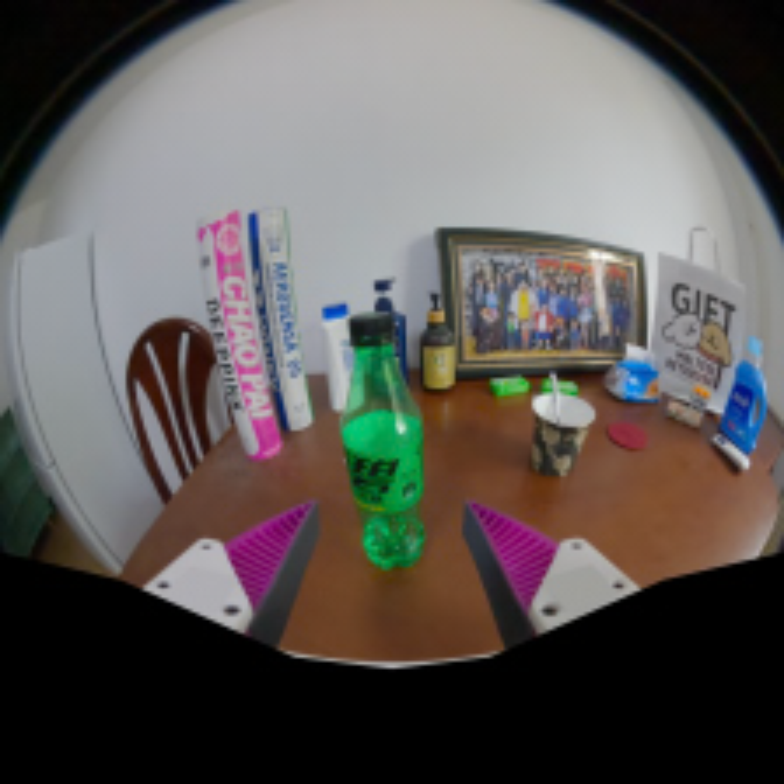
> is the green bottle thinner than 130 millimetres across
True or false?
true
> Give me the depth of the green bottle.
roughly 213 millimetres
